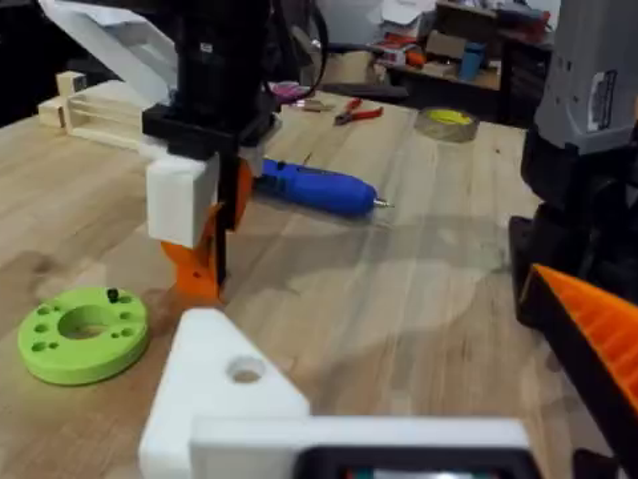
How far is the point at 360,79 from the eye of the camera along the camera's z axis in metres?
1.539

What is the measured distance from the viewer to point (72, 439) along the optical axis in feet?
0.966

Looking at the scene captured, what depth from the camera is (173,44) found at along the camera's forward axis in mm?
338

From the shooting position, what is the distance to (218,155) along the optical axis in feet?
1.069

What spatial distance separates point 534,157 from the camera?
0.430 meters

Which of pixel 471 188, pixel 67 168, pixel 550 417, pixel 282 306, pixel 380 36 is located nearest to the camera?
pixel 550 417

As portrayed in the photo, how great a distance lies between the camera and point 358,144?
2.509ft

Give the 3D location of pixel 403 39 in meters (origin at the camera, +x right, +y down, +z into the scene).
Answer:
(0.356, -0.846, 2.068)

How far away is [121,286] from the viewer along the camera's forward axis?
1.377 ft

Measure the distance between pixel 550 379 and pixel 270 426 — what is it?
0.346 meters

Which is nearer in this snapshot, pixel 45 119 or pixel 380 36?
pixel 45 119

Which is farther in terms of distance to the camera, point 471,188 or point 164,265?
point 471,188

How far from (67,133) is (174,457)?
68.7 centimetres

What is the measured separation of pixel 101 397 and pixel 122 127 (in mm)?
454

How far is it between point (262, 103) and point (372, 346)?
208 mm

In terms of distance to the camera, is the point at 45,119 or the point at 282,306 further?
the point at 45,119

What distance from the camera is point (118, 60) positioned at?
12.40 inches

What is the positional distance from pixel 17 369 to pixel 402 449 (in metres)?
0.331

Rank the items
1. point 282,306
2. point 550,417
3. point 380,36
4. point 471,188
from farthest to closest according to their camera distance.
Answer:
point 380,36 → point 471,188 → point 282,306 → point 550,417

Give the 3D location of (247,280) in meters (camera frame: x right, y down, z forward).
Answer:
(-0.066, 0.038, 0.447)

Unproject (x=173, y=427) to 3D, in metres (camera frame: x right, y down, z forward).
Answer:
(-0.034, 0.044, 0.111)

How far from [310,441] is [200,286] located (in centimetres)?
32.9

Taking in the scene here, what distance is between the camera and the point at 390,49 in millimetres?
1904
